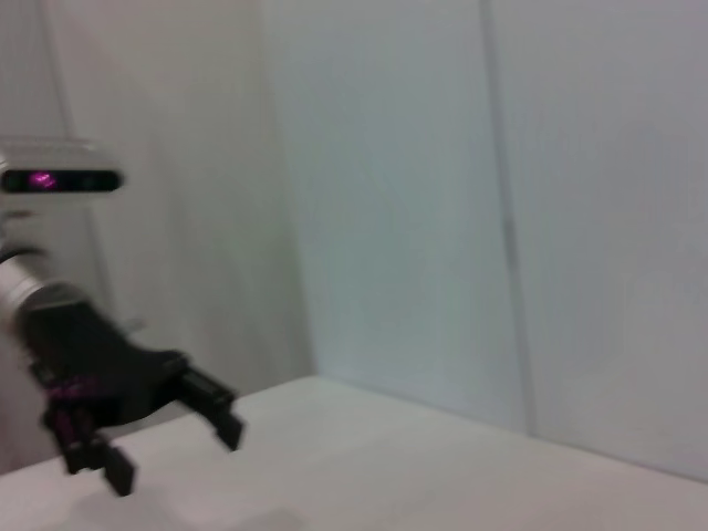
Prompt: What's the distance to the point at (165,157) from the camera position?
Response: 152.3 centimeters

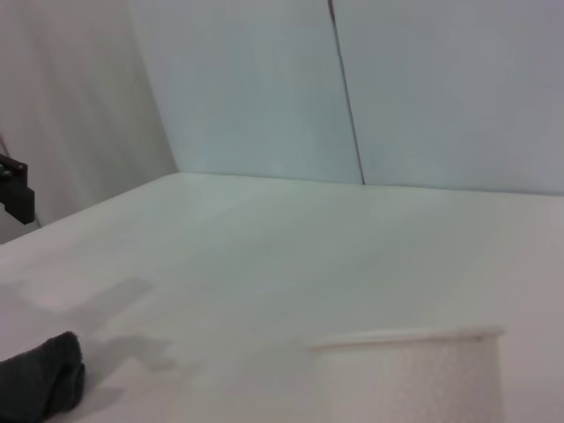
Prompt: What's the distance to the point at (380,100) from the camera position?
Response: 53.6 centimeters

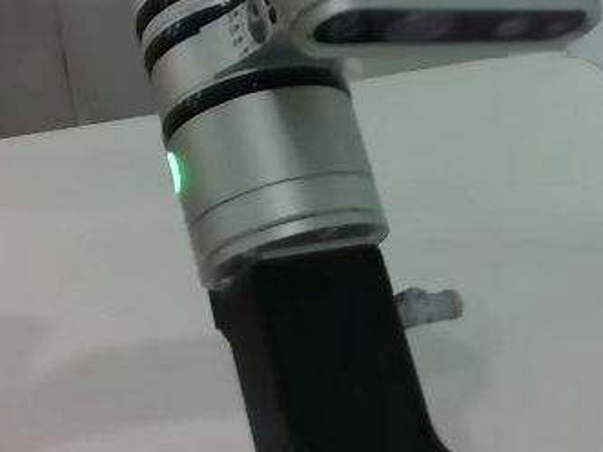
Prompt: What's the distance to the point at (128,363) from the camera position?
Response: 52.2 centimeters

